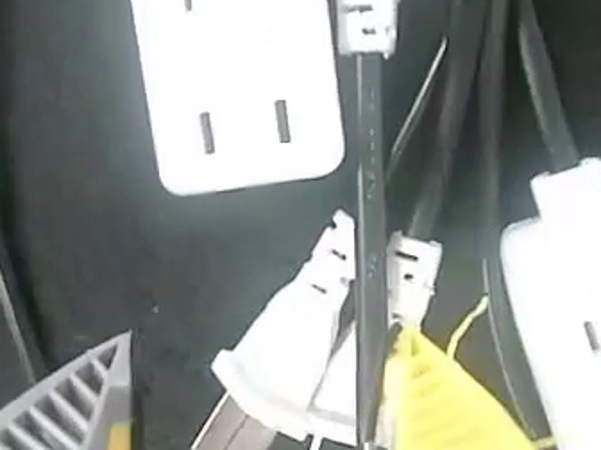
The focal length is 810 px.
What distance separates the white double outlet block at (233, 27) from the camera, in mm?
~131 mm.

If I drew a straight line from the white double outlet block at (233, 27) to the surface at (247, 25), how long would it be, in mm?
~2 mm.

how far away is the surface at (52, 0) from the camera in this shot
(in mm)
~146 mm.

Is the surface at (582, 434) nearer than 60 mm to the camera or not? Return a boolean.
False

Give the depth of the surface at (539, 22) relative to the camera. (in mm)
~141 mm.

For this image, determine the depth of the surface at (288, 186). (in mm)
~149 mm.

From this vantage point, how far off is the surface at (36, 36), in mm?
~146 mm.

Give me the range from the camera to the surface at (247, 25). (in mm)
~131 mm.

